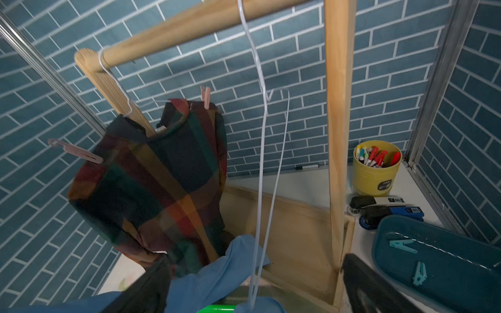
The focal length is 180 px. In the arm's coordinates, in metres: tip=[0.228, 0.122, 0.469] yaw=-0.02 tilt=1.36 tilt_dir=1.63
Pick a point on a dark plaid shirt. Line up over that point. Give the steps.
Dark plaid shirt: pixel (151, 189)
Going straight down, the gripper lands: below the image
Gap right in the image ≈ -0.309 m
Gap up in the image ≈ 0.249 m
Image right, in the arm's axes = (cos(yaw), sin(yaw)) = (cos(-0.02), sin(-0.02)) = (1.000, -0.020)
Image up, in the arm's axes = (-sin(yaw), cos(yaw)) = (0.020, 1.000)
Move = gap right × image right + gap up × image up = -0.309 × (1.000, -0.020) + 0.249 × (0.020, 1.000) = (-0.304, 0.255) m
Goal = tip + move = (0.228, 0.122) + (-0.304, 0.255) = (-0.076, 0.377) m
Distance to move = √((-0.304)² + 0.255²) = 0.397 m
Lined up already (within 0.02 m)? 0.397 ≥ 0.02, so no
